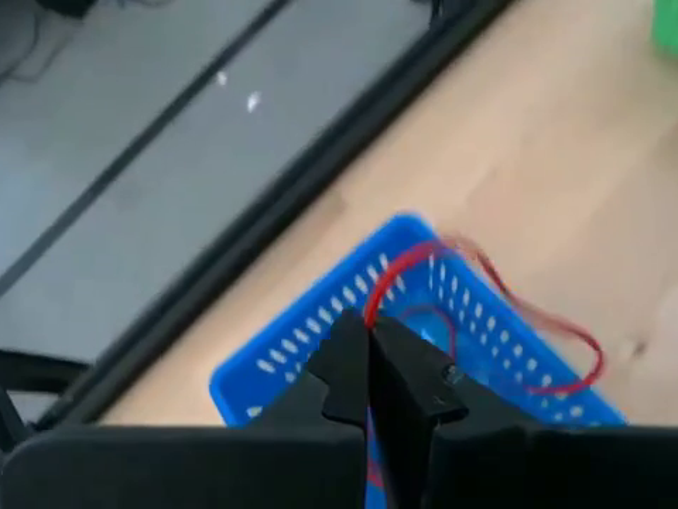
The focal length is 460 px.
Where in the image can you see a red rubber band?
(601, 361)

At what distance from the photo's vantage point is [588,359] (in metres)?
0.203

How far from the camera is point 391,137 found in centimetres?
26.6

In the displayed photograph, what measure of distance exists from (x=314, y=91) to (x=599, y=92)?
119.9 centimetres

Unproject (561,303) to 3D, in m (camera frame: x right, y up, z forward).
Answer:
(0.102, -0.023, 0.213)

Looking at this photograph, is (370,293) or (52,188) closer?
(370,293)

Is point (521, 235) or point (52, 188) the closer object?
point (521, 235)

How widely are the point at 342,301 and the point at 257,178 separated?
1.163m

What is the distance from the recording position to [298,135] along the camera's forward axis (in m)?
1.318

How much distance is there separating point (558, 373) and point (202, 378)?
0.596 ft

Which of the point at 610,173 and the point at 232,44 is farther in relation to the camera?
the point at 232,44

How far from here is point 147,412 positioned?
25.6cm

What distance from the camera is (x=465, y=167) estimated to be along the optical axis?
24.8cm

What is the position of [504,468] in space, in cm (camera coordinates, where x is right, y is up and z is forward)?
(1.5, -1.9, 4.2)

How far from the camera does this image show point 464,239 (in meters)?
0.235

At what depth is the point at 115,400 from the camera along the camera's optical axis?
0.856 ft

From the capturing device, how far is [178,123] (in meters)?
1.479

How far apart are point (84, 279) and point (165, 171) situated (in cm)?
42.2
